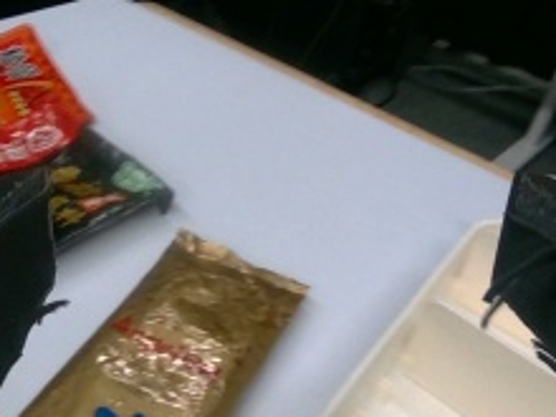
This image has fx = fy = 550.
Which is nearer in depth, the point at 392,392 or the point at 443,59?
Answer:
point at 392,392
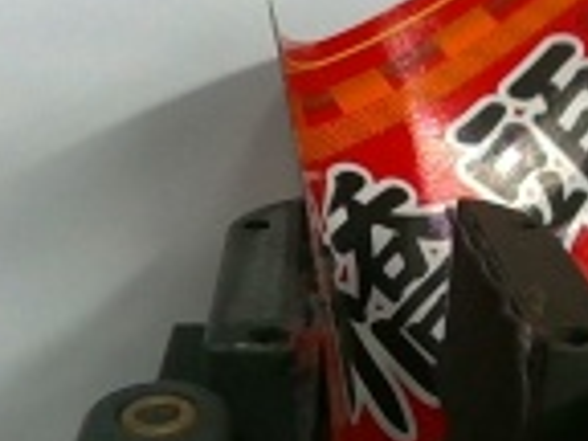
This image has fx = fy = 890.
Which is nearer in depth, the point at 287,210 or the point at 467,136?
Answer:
point at 287,210
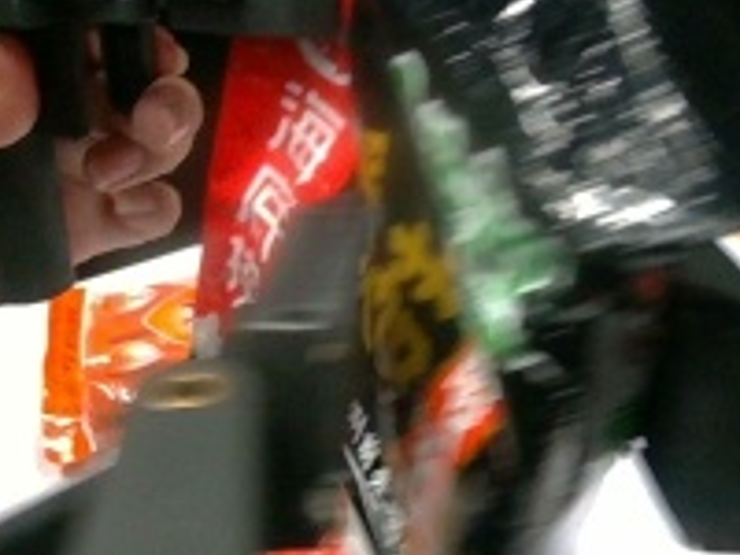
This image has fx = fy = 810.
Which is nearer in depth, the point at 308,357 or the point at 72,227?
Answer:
point at 308,357
